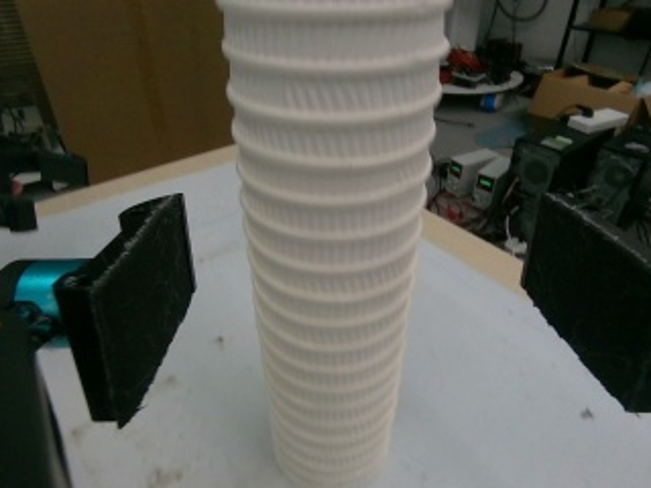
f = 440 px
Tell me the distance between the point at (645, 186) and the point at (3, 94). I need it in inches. I get 105.4 inches.
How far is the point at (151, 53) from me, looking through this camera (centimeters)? The point at (151, 53) sits about 169.6 centimeters away.
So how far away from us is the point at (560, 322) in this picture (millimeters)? About 97 millimeters.
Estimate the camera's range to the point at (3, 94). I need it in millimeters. I'd say 2011 millimeters.
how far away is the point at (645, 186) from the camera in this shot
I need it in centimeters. Its depth is about 150.8 centimeters.
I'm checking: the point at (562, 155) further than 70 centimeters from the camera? Yes
